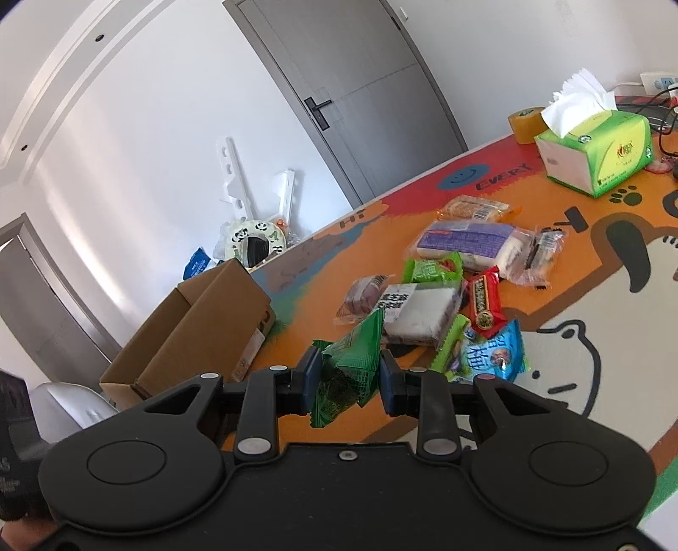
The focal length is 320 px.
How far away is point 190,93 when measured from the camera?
5.202 feet

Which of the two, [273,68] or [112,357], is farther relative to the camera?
[112,357]

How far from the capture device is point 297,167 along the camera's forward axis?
1.873m

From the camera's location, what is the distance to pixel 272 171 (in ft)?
6.139

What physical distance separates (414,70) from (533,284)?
6.347 feet

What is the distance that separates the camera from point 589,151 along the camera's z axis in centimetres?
22.3

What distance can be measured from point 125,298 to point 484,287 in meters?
2.842

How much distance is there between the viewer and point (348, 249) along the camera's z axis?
0.479m

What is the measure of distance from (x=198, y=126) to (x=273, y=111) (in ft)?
1.646

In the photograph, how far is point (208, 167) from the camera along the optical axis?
1.824m

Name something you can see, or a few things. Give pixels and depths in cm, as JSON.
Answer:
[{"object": "cardboard box", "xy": [198, 321], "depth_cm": 29.6}, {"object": "green snack packet", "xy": [349, 366], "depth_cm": 12.6}]

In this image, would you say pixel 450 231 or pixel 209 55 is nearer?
pixel 450 231

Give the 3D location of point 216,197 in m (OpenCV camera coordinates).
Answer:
(-0.865, -0.544, 1.918)

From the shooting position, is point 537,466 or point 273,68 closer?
point 537,466

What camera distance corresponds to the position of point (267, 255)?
1.892 m

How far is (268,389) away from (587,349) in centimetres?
18.5

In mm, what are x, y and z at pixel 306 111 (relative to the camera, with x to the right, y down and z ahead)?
(-250, -1016, 1720)

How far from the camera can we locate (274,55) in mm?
1536
